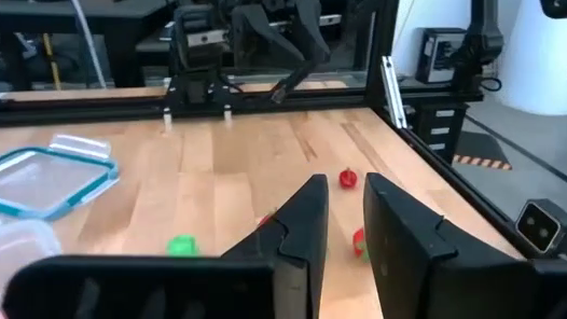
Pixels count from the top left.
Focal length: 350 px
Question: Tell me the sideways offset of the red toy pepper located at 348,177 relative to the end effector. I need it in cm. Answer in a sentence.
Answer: Relative to the jaws, the side-to-side position of the red toy pepper located at 348,177 is 3.5 centimetres to the right.

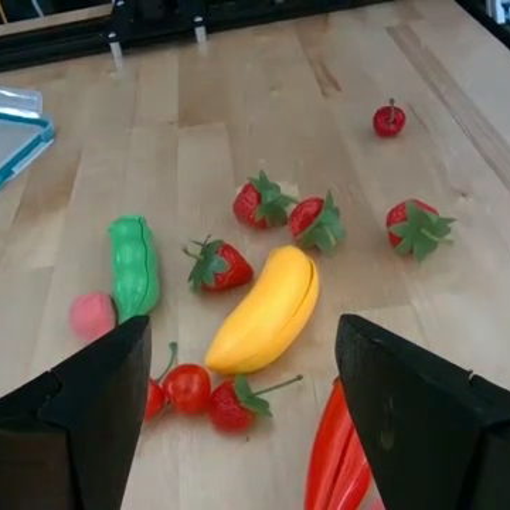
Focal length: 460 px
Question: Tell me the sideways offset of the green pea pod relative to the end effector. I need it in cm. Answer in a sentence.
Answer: Relative to the jaws, the side-to-side position of the green pea pod is 5.3 centimetres to the left.

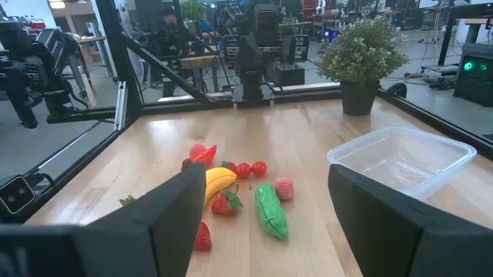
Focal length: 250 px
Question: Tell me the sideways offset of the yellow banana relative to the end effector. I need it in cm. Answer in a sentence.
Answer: Relative to the jaws, the side-to-side position of the yellow banana is 5.0 centimetres to the left.

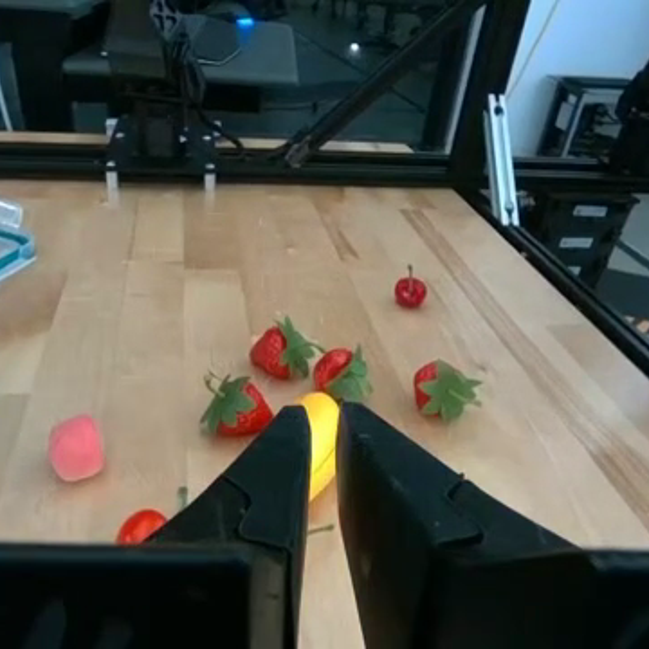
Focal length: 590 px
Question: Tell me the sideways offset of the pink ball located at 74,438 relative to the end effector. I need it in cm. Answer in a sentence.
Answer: Relative to the jaws, the side-to-side position of the pink ball located at 74,438 is 10.9 centimetres to the left.

